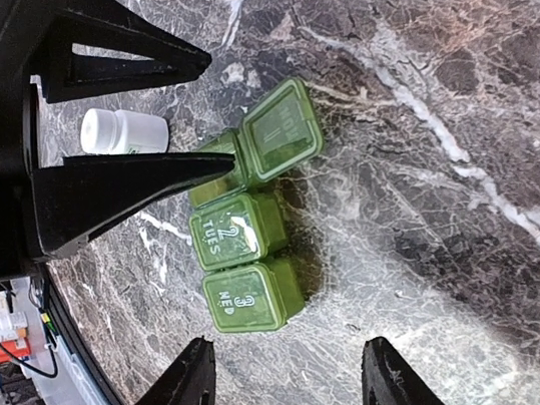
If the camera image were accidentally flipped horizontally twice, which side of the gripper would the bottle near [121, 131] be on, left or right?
Left
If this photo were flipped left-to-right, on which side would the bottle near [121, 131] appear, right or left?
Right
